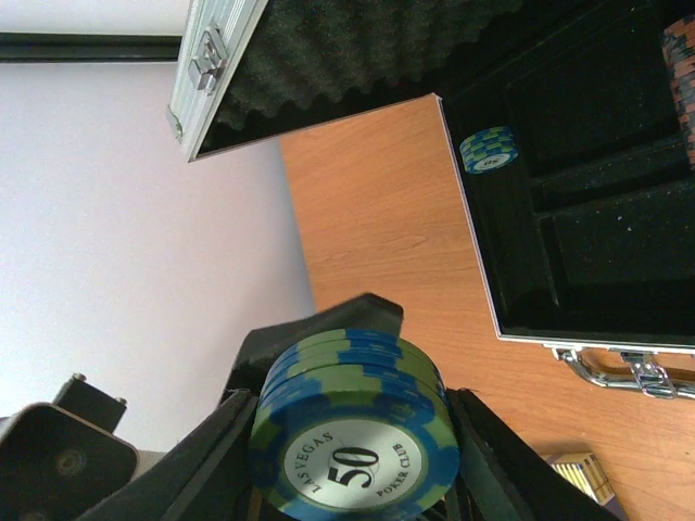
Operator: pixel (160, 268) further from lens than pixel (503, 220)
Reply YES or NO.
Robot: YES
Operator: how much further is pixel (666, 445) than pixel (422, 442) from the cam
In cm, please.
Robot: 20.8 cm
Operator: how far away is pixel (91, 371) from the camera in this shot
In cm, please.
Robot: 61.4 cm
